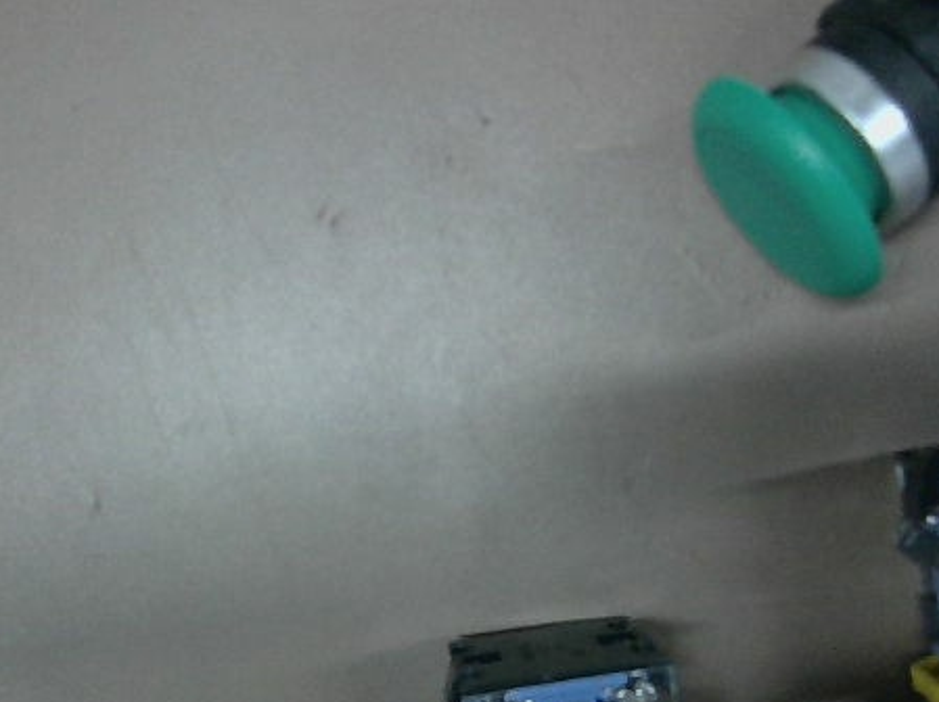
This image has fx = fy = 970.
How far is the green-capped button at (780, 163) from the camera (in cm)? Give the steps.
Real span ≈ 3.5 cm
Endpoints: (707, 90), (881, 264)
Apparent span = √((881 - 707)² + (264 - 90)²) = 246 px
Depth = focal length · real span / apparent span = 970 · 3.5 / 246 = 13.8 cm
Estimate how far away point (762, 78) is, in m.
0.16
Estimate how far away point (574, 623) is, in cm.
17.6
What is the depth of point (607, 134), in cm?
16.8
